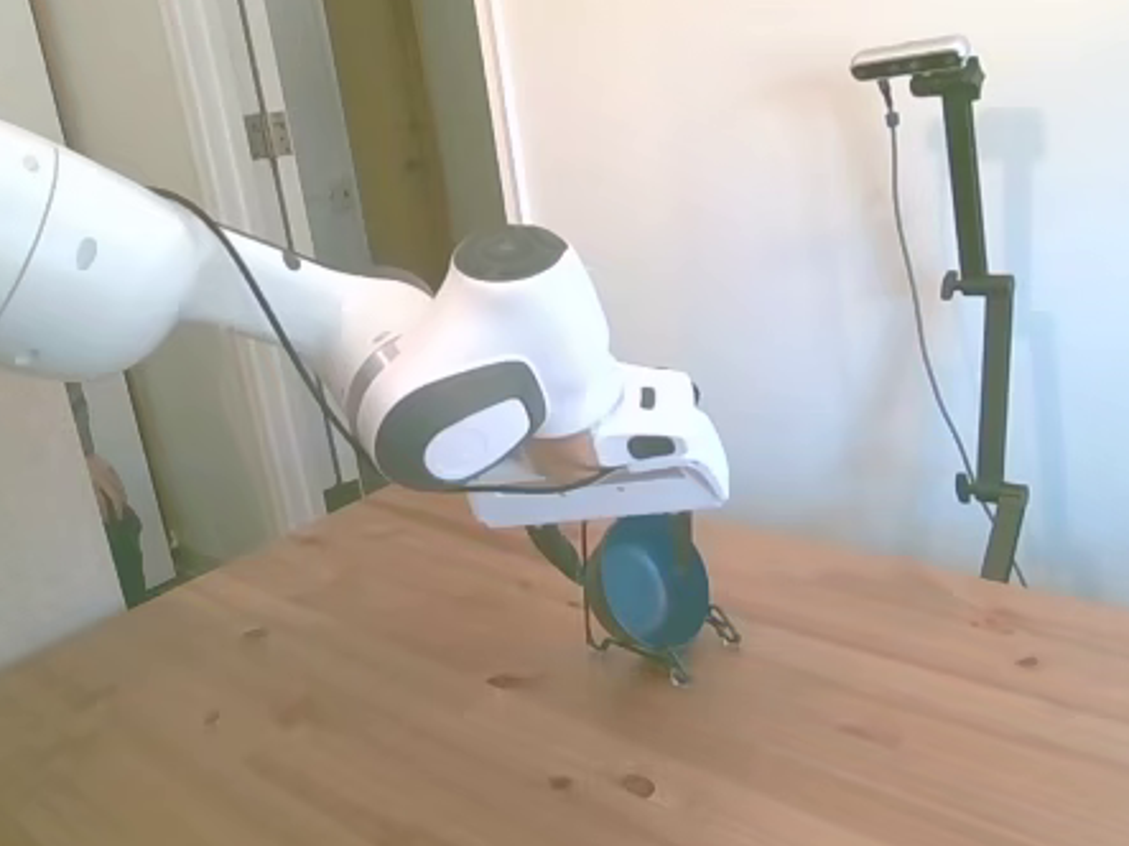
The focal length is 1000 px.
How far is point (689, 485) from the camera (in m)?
0.738
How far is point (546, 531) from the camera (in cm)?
79.8
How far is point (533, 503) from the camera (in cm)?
76.4
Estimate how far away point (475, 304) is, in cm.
60.7
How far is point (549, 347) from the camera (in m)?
0.626
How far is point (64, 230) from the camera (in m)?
0.451
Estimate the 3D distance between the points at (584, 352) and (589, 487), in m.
0.146
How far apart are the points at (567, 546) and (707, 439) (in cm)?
16.5
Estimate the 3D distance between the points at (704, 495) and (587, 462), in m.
0.105
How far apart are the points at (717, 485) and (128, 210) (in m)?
0.435
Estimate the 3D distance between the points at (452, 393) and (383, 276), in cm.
14.2
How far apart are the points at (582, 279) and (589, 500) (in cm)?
20.2
